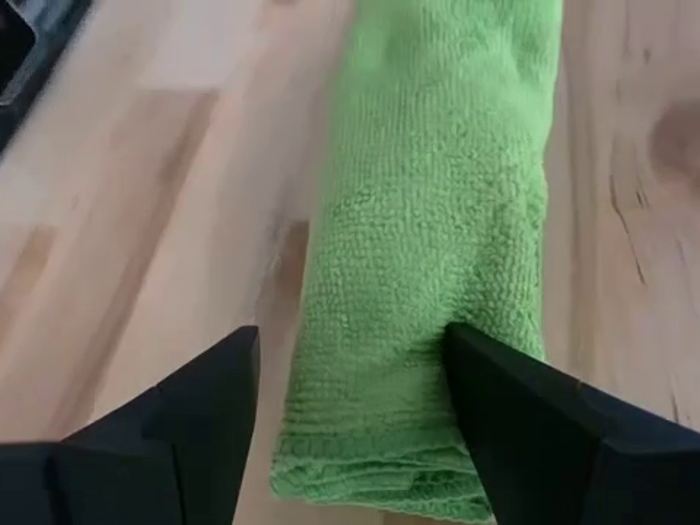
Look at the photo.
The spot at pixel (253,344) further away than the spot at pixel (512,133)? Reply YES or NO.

NO

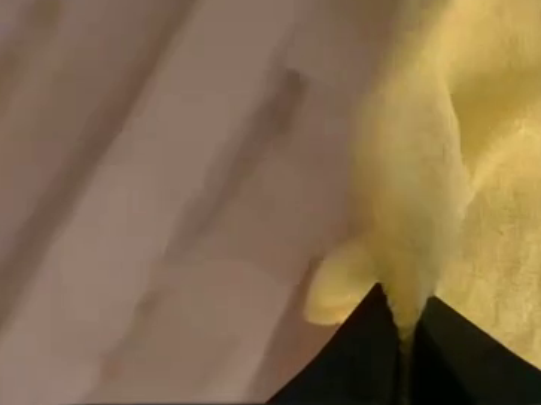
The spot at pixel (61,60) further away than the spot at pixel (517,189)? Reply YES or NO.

YES

